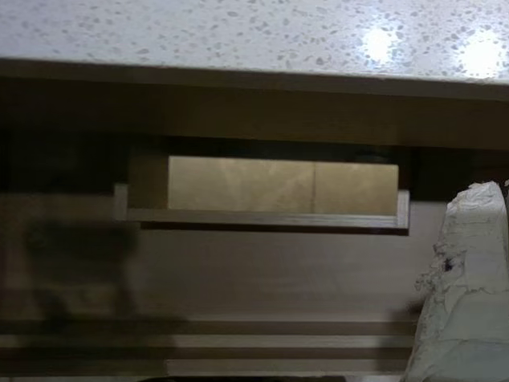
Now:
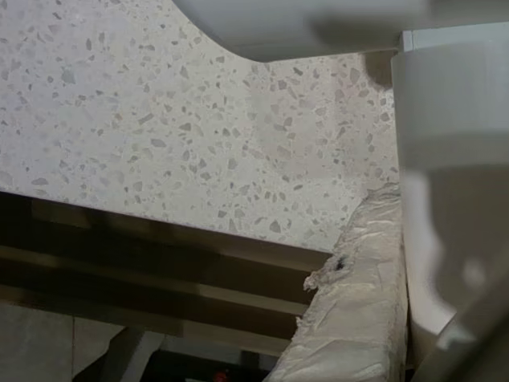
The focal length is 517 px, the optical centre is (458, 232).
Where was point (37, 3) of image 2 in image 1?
out of view
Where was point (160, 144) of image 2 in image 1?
[233, 14]
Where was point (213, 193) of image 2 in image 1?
[272, 43]
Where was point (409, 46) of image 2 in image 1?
out of view
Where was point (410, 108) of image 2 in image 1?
out of view
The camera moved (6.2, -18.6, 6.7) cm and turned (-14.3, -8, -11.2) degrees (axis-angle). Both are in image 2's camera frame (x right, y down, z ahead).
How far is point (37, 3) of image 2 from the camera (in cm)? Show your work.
Match in image 1: out of view, so can't triangulate
Depth ≈ 19.7 cm
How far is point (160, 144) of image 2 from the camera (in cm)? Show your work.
Match in image 1: (233, 14)
Lens distortion: small
Without the rotation = (233, 14) rotated by (14.3, 8, 11.2) degrees = (350, -183)
Parallax in y = -183 - 144 = -327 px
Pixels from centre = -183 - 232 = -415 px
Depth = (focal length * move down - pixels from centre * move ahead) / parallax = (517 * (-18.6) - (-415) * 6.7) / (-327) = (-9616.2 - (-2780.5)) / (-327) = -6835.7 / (-327) = 20.9 cm
